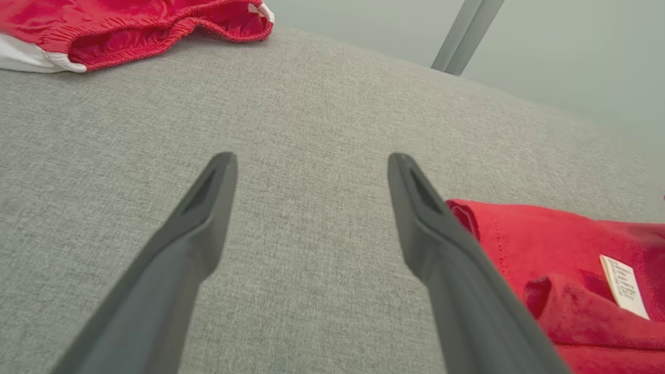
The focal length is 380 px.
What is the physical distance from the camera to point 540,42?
2.215 feet

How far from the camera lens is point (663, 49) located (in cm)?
66.9

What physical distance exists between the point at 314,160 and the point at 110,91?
14.1 centimetres

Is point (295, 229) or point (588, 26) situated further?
point (588, 26)

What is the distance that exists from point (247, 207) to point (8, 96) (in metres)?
0.161

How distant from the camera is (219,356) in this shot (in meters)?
0.156

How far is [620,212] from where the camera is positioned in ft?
1.028

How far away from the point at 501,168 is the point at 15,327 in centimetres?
31.1

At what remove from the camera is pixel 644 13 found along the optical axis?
0.628 meters

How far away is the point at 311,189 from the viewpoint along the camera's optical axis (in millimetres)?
227

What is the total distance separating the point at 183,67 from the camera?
0.272 meters

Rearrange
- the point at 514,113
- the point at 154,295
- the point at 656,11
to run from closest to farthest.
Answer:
the point at 154,295 → the point at 514,113 → the point at 656,11

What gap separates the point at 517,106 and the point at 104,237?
39.8 centimetres

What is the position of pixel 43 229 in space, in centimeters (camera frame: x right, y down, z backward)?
(-13.0, 2.0, -16.2)

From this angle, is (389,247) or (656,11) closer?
(389,247)

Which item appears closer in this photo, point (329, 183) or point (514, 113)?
point (329, 183)

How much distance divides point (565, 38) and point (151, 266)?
792mm

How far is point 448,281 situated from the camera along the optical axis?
0.255ft

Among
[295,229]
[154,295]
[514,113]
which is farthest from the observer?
[514,113]

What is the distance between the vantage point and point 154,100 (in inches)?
9.30

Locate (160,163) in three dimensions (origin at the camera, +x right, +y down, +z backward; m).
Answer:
(-0.096, -0.013, -0.204)

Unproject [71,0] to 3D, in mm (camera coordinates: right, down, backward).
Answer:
(-202, -144, -261)

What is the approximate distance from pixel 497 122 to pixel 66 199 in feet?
1.125
